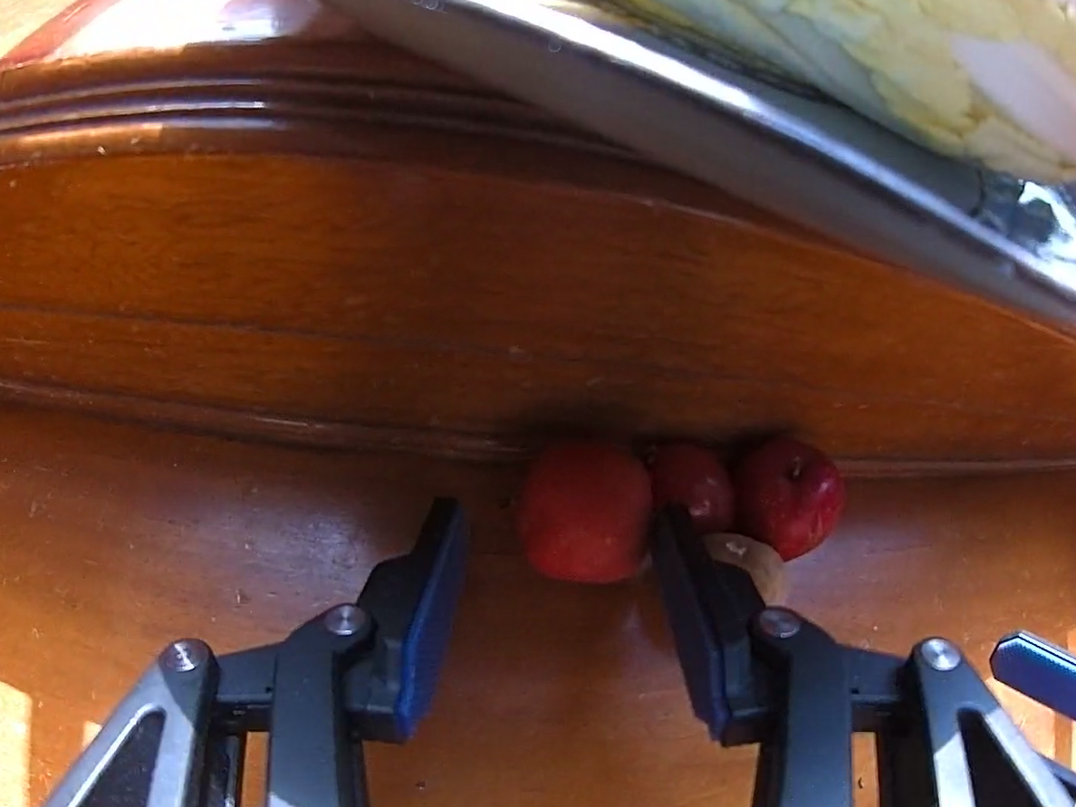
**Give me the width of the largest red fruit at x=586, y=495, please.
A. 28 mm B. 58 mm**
A

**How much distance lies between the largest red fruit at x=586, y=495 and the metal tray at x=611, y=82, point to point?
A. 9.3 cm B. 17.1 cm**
A

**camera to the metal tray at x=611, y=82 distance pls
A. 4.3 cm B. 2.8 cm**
B

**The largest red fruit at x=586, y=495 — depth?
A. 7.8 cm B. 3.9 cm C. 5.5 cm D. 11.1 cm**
D

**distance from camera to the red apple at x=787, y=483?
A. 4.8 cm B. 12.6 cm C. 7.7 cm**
B

